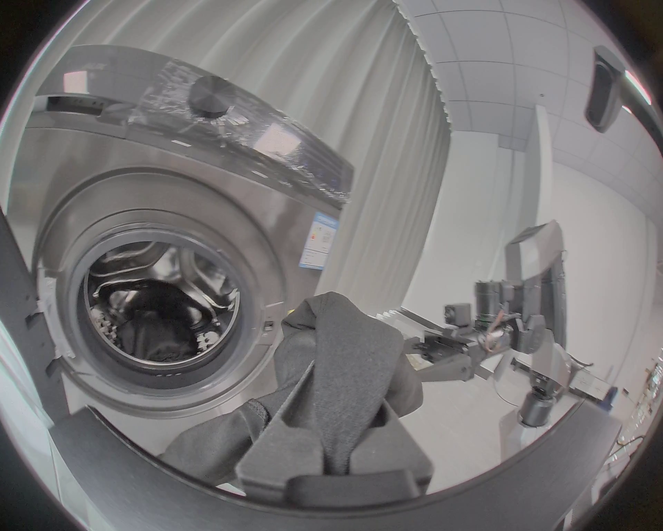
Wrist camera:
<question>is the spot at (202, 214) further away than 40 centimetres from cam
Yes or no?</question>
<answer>no</answer>
